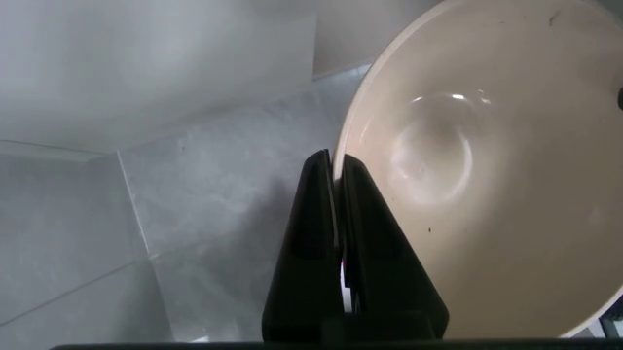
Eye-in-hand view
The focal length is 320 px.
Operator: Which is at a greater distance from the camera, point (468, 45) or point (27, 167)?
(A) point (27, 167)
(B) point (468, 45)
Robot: (A) point (27, 167)
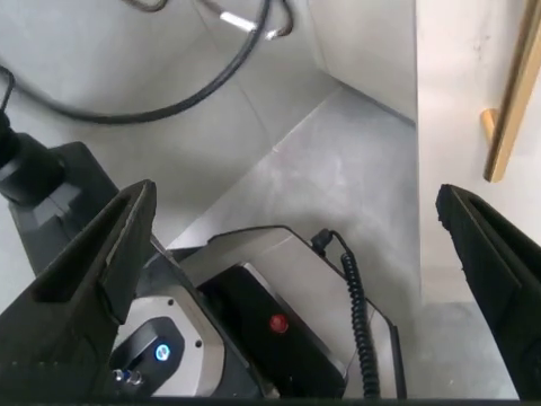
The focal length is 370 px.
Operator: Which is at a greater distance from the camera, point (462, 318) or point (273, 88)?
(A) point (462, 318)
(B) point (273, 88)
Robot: (B) point (273, 88)
